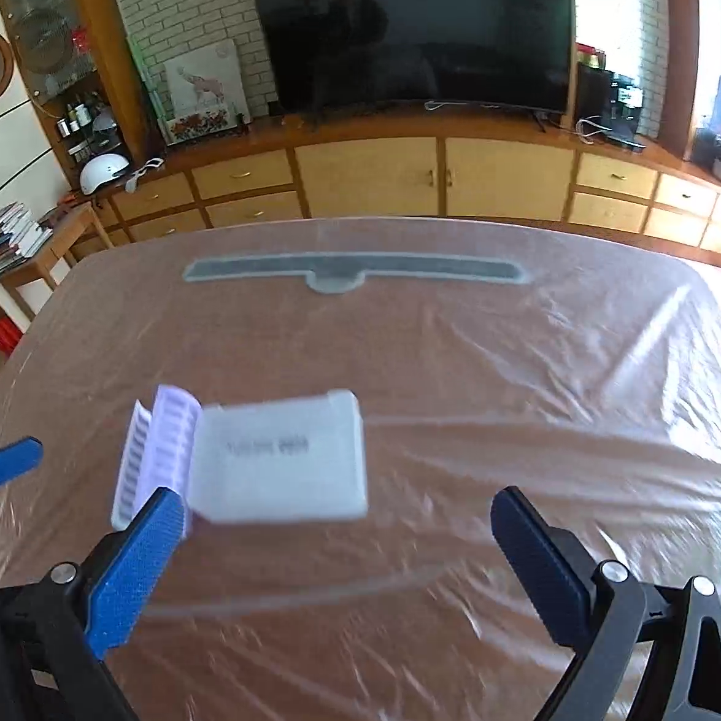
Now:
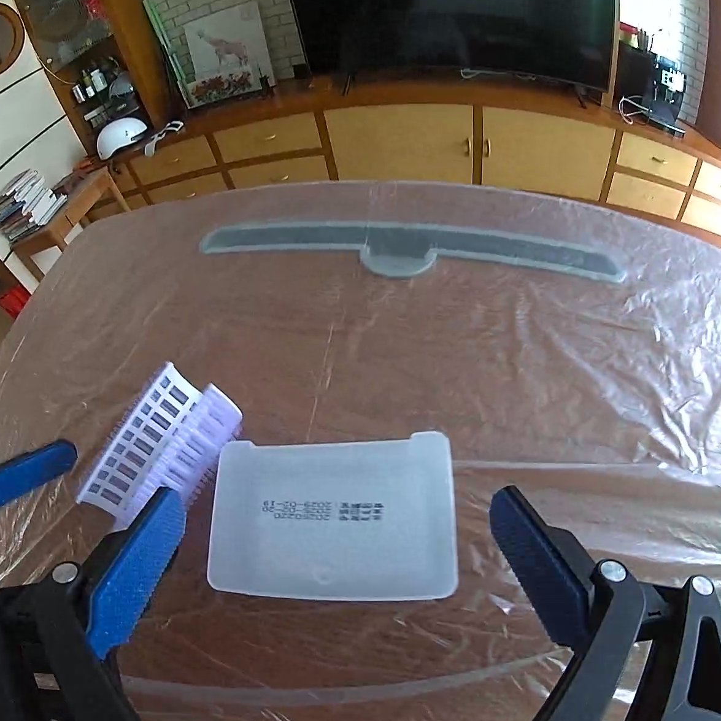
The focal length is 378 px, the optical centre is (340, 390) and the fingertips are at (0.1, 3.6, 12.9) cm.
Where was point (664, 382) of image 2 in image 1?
[557, 356]
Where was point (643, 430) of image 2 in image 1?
[531, 392]
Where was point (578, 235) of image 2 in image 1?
[489, 250]
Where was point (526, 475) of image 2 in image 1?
[427, 428]
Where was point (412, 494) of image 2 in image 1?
[328, 435]
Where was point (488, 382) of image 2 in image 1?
[398, 364]
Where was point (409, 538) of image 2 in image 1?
[328, 468]
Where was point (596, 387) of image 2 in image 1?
[488, 362]
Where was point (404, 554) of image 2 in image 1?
[325, 481]
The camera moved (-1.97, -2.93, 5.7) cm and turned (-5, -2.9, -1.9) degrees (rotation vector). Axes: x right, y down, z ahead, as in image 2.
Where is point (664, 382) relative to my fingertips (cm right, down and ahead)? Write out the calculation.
Same point in image 1: (557, 356)
Lens distortion: too large to triangulate
Estimated depth ~ 13.9 cm
Right of the camera ~ 16.5 cm
Down from the camera ~ -0.4 cm
Offset = (right, down, depth) - fingertips = (16.5, -0.4, 13.9) - (0.1, 3.6, 12.9) = (16.4, -4.0, 1.0) cm
Between the fingers? no
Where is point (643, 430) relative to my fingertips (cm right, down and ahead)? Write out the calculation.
Same point in image 1: (531, 392)
Lens distortion: too large to triangulate
Estimated depth ~ 13.2 cm
Right of the camera ~ 14.0 cm
Down from the camera ~ 1.9 cm
Offset = (right, down, depth) - fingertips = (14.0, 1.9, 13.2) - (0.1, 3.6, 12.9) = (13.9, -1.7, 0.3) cm
Between the fingers? no
